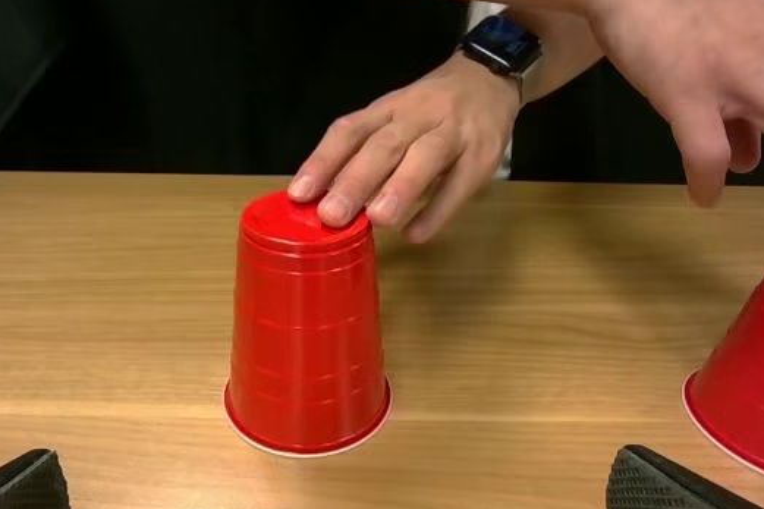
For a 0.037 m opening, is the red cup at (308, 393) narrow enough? no
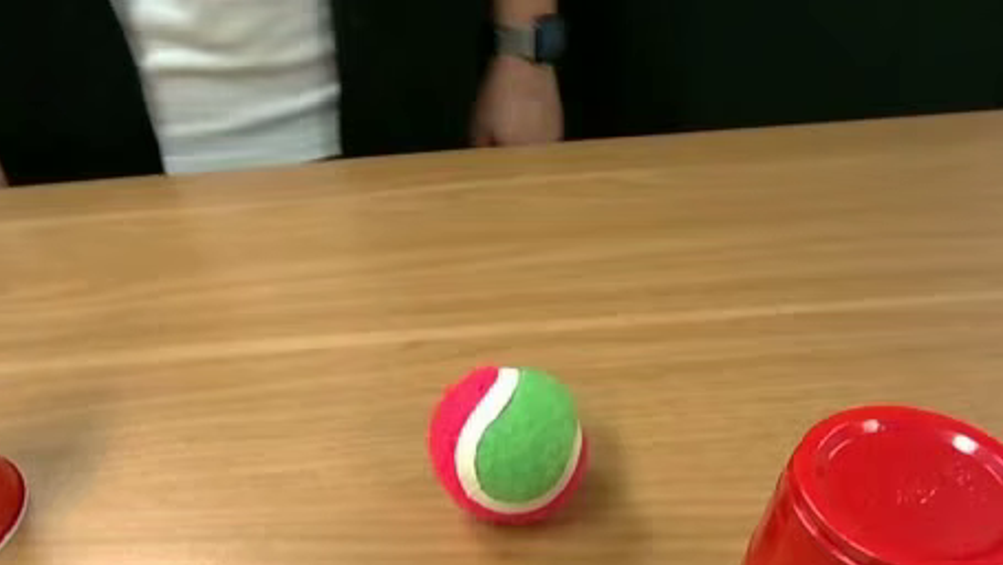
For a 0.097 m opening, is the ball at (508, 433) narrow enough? yes
